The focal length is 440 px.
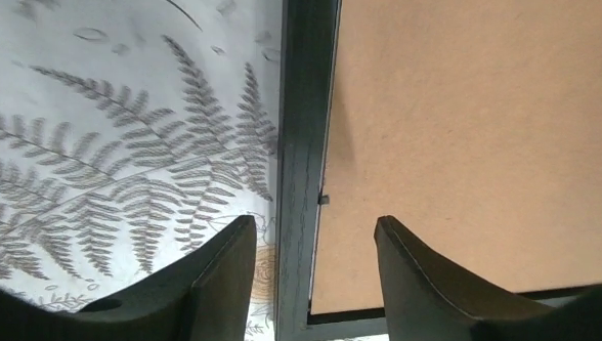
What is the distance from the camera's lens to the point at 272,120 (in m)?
0.168

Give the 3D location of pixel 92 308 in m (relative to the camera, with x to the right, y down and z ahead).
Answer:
(-0.034, 0.023, 0.075)

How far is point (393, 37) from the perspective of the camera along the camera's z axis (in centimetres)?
15.2

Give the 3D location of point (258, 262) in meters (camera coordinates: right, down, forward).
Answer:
(-0.020, 0.043, 0.209)

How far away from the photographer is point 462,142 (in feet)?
0.593

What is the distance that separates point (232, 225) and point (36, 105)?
0.082m

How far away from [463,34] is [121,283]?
179 mm

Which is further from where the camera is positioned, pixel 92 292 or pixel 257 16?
pixel 92 292

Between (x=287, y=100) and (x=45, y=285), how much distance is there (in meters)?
0.138

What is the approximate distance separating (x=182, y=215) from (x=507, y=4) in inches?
5.89

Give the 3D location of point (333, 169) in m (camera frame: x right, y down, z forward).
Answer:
(0.013, 0.000, 0.180)

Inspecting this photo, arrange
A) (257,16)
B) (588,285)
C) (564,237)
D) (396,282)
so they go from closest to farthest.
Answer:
(396,282), (257,16), (564,237), (588,285)

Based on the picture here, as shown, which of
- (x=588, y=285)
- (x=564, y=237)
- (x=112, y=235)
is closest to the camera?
(x=112, y=235)

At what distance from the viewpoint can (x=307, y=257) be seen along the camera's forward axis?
20.1cm

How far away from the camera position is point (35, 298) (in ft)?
0.666

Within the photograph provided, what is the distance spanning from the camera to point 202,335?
0.271 feet

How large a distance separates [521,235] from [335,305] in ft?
0.332

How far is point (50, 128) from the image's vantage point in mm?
159

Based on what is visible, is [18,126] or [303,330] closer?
[18,126]

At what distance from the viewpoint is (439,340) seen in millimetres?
71

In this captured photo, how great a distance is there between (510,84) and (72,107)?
0.533ft

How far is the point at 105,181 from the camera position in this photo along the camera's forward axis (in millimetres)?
174

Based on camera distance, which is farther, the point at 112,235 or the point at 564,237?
the point at 564,237
